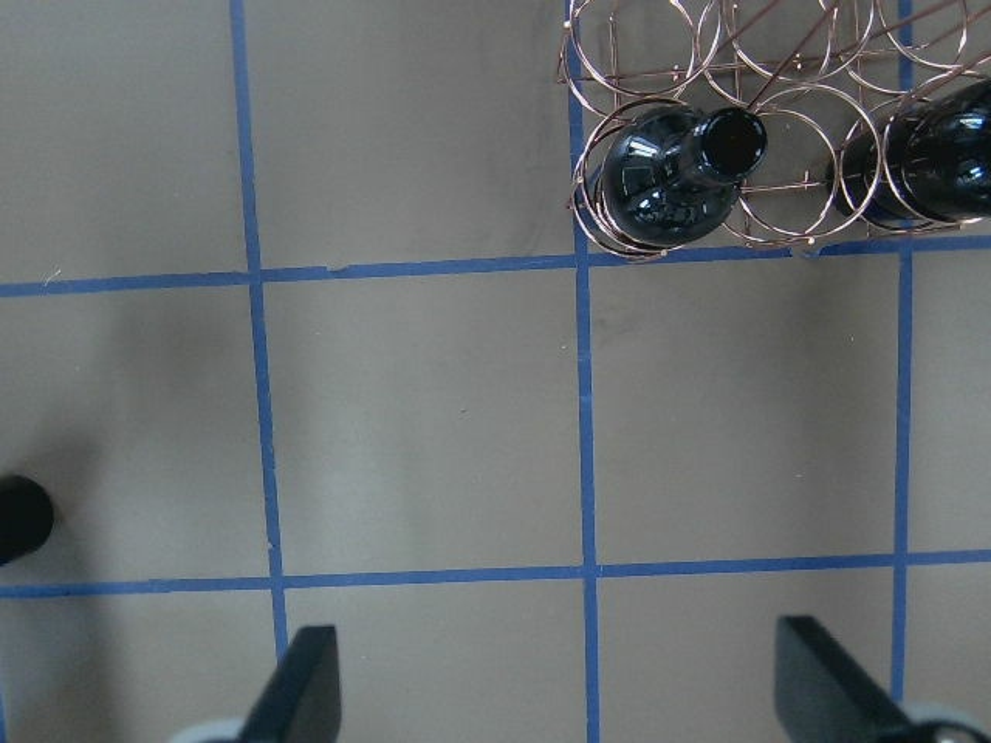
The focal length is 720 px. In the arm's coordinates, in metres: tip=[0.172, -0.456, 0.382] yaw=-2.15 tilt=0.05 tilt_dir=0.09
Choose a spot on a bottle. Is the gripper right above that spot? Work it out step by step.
Bottle: at (652, 200)
Where the gripper would land: (533, 421)
Error right in the image ~ 0.059 m
Error up in the image ~ 0.132 m
Image right, in the arm's axes = (cos(yaw), sin(yaw)) = (cos(-2.15), sin(-2.15)) = (-0.547, -0.837)
Image up, in the arm's axes = (-sin(yaw), cos(yaw)) = (0.837, -0.547)
Move = error right * image right + error up * image up = 0.059 * (-0.547, -0.837) + 0.132 * (0.837, -0.547) = (0.078, -0.122) m
New position = tip + move = (0.172, -0.456) + (0.078, -0.122) = (0.250, -0.578) m
Distance to move = sqrt(0.078**2 + (-0.122)**2) = 0.145 m
Lined up (within 0.02 m)? 0.145 >= 0.02, so no
